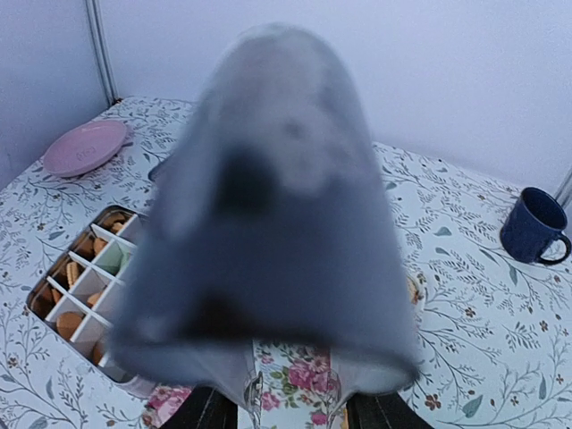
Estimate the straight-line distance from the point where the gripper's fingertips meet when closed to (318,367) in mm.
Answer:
208

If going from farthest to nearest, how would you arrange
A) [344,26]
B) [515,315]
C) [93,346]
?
[344,26] > [515,315] > [93,346]

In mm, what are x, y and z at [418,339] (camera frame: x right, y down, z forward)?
(145, 140, 295)

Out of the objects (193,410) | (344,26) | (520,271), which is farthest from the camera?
(344,26)

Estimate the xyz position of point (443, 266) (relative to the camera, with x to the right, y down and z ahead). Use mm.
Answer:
(209, 72, 366)

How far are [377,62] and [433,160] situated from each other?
0.216 metres

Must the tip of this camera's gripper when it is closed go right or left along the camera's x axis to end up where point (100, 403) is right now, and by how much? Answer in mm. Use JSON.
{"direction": "left", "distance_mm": 193}

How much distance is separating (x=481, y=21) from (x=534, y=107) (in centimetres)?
18.8

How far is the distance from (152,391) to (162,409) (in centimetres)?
2.1

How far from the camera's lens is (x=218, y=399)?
0.234 ft

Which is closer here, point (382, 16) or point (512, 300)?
point (512, 300)

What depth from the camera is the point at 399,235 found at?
0.405m

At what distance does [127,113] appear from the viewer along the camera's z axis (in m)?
0.673

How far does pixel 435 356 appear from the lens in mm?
280

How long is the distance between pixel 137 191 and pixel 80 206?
0.353 feet

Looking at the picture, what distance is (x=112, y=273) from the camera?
317 millimetres

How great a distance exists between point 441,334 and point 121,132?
2.178 feet

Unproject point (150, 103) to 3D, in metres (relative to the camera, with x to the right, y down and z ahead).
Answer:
(-0.356, -0.285, 0.704)

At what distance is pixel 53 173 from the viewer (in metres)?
0.459

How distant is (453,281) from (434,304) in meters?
0.049

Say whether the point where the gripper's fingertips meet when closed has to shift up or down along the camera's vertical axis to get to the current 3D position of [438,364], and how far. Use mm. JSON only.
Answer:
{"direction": "down", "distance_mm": 111}

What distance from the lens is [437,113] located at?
50.5 centimetres

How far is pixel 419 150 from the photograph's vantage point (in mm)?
570

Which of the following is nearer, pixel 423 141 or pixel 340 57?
pixel 340 57

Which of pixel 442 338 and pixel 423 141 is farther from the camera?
pixel 423 141

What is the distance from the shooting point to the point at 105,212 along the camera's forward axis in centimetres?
34.9

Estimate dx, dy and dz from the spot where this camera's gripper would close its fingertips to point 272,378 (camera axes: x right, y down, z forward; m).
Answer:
(-0.016, 0.108, 0.171)
